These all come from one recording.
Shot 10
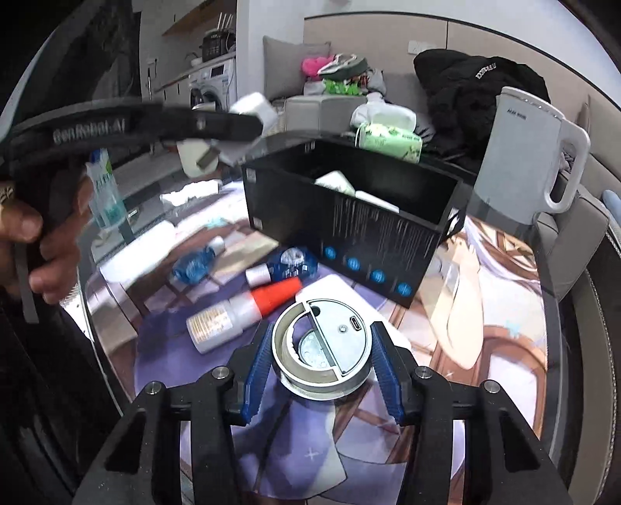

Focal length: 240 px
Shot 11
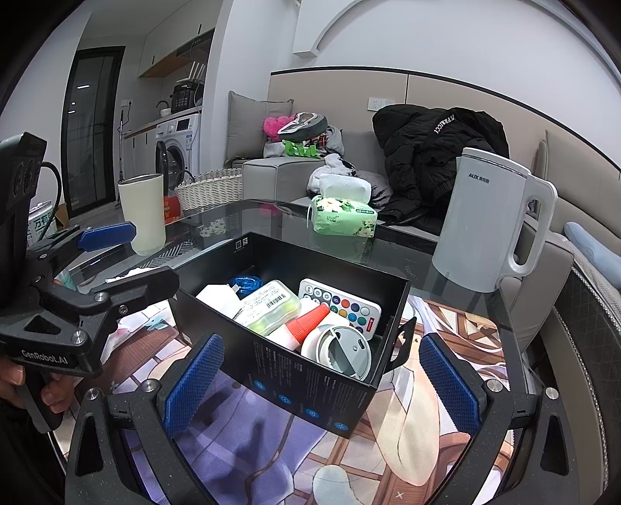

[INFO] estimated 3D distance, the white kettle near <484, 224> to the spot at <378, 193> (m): 0.78
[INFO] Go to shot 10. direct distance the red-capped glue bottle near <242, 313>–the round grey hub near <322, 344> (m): 0.06
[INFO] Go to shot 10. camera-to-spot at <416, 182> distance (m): 0.22
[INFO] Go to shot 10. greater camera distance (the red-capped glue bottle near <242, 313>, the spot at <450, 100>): spot at <450, 100>
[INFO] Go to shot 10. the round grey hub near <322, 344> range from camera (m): 0.11
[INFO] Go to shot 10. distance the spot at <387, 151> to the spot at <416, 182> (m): 0.25
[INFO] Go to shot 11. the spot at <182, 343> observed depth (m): 0.20
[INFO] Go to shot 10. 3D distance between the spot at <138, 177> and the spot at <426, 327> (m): 2.62
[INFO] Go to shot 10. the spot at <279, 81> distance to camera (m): 1.15
